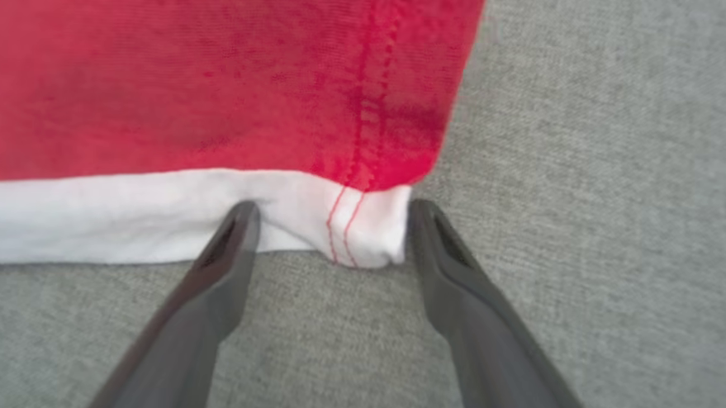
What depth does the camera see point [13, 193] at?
9 centimeters from the camera.
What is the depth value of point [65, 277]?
The depth is 10 centimeters.
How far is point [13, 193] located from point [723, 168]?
Somewhere around 17 centimeters.
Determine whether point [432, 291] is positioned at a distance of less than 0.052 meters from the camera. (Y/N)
N
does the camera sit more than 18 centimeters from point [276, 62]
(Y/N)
N
